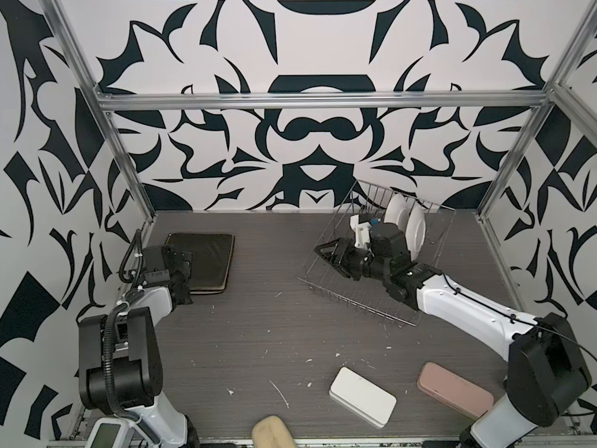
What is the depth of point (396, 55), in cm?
89.0
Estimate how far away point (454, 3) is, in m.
0.802
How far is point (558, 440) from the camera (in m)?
0.789
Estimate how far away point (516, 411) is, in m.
0.503
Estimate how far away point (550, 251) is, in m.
0.961
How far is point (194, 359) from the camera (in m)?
0.902
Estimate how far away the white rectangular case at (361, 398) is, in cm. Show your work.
Endpoints: (352, 414), (370, 382)
Physical size ≈ 7.9 cm
Size in pixels = √((370 − 352)² + (414 − 382)²) = 37 px
Focal length ≈ 350 px
Depth = focal length × physical size / size in pixels = 350 × 7.9 / 37 = 74.7 cm
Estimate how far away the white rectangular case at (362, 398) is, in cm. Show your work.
Endpoints: (333, 381), (390, 415)
Physical size ≈ 14.3 cm
Size in pixels = √((390 − 333)² + (415 − 381)²) = 66 px
Depth = focal length × physical size / size in pixels = 350 × 14.3 / 66 = 75.8 cm
